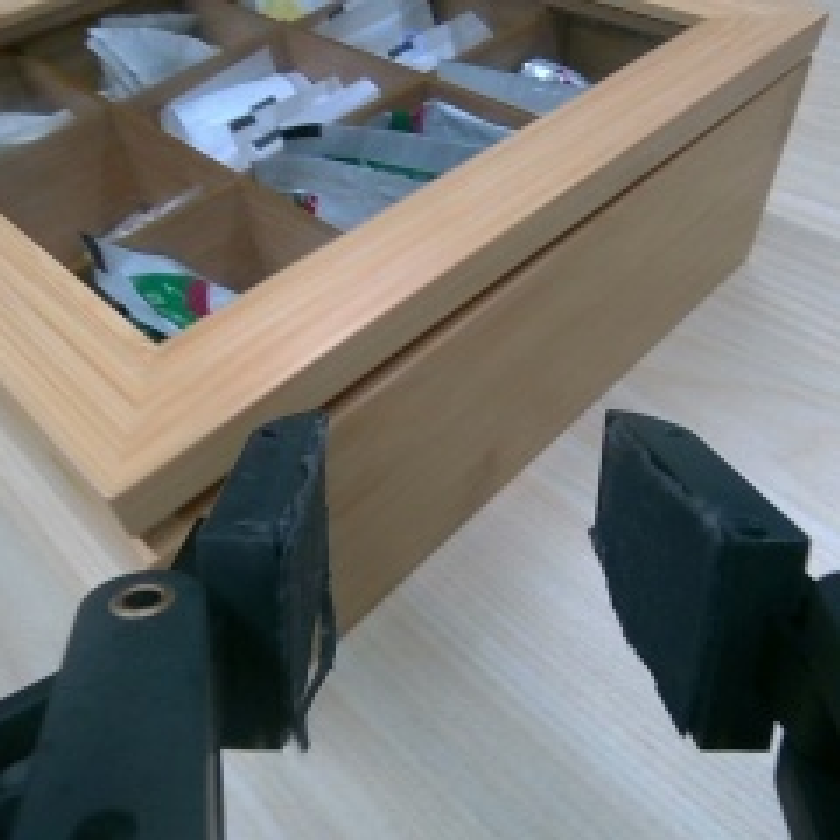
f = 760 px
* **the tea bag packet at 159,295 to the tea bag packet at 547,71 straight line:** 15.2 cm.
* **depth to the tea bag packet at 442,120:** 21.3 cm.
